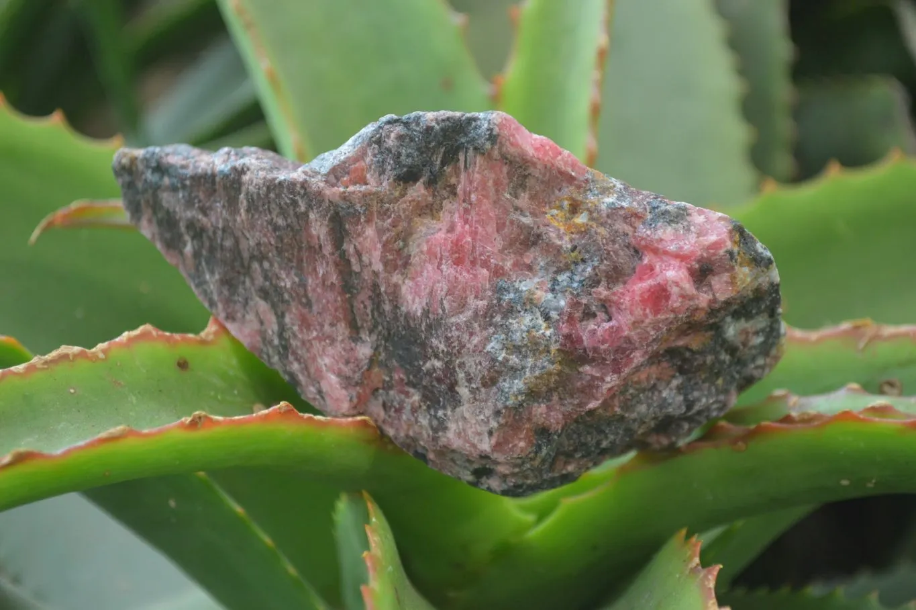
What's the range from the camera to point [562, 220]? 25.5 cm
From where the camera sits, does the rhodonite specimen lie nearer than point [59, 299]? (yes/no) yes
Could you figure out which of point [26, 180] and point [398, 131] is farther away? point [26, 180]
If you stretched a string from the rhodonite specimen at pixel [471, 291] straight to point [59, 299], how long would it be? 12.5 cm
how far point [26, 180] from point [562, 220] 15.1 cm
